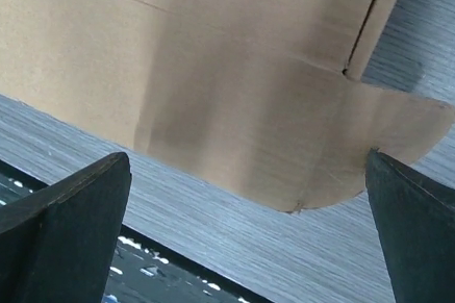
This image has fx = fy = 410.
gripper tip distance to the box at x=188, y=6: 5.7 cm.
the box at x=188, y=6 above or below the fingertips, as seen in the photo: Above.
